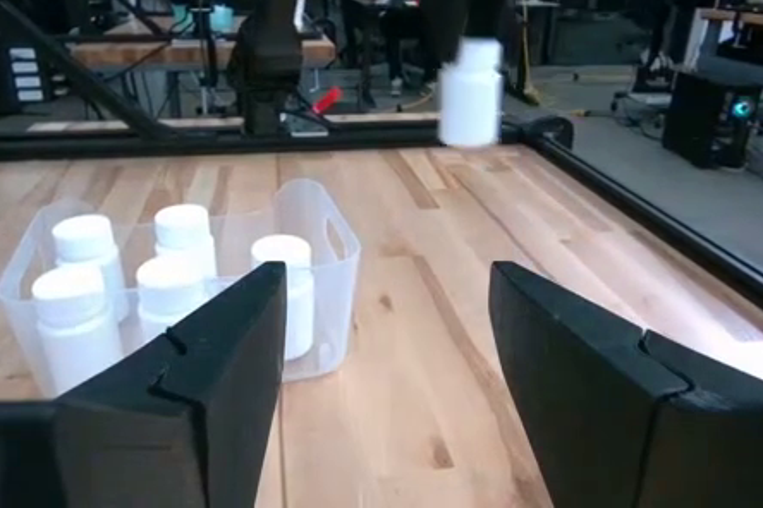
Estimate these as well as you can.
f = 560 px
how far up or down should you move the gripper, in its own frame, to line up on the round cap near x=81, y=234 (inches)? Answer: The up/down offset of the round cap near x=81, y=234 from the tool axis, in the tool frame, is 2.5 in down.
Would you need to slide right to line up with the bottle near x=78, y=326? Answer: no
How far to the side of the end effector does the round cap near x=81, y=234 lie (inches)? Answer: 5.9 in to the left to line up with the round cap near x=81, y=234.
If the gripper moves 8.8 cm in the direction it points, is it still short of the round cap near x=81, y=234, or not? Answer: yes
